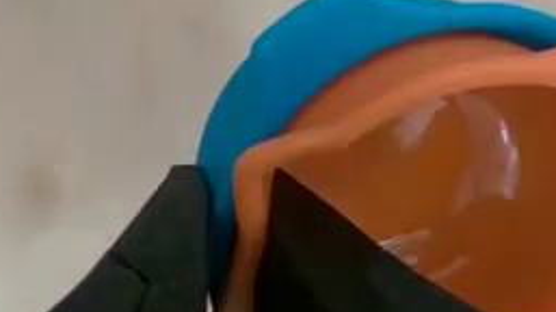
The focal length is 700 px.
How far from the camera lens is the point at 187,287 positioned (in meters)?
0.068

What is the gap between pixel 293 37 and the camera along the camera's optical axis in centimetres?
10.4

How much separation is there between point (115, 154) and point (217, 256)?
173mm

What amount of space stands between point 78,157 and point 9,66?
0.142ft

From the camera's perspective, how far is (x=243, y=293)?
0.089 meters

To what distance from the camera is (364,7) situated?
0.104m

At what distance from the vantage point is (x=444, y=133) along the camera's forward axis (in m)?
0.129

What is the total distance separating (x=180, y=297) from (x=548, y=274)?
0.277 ft

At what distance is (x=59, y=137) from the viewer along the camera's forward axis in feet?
0.807

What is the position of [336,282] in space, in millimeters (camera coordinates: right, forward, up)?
(5, 71, -12)

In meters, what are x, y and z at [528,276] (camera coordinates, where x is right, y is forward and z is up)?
(0.041, 0.132, -0.020)

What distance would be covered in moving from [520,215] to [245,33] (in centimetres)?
13.5

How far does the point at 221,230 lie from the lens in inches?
3.60

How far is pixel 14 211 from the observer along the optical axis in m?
0.256

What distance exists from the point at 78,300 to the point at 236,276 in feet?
0.096

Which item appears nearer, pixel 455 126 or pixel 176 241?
pixel 176 241

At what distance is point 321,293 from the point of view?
6.9cm

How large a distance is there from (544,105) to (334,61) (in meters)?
0.041

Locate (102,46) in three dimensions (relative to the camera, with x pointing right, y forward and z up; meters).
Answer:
(-0.061, 0.234, 0.037)
